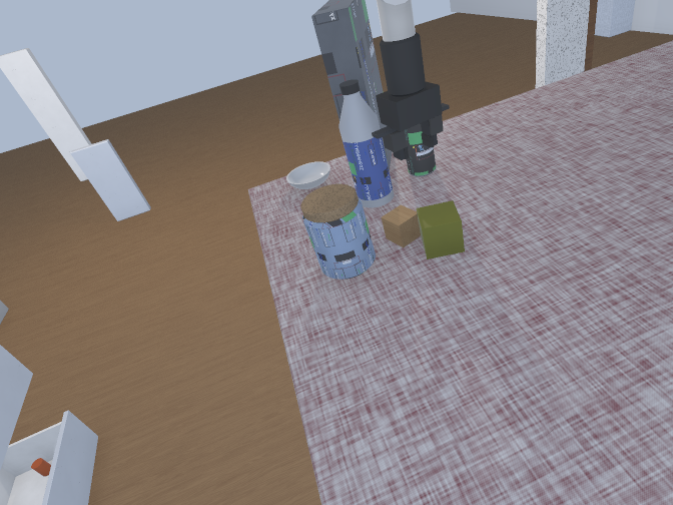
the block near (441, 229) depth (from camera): 55.8 cm
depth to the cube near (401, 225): 60.4 cm
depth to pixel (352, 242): 56.3 cm
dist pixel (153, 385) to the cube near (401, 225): 115.6 cm
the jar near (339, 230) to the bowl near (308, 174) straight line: 37.6 cm
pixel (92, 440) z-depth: 127.5 cm
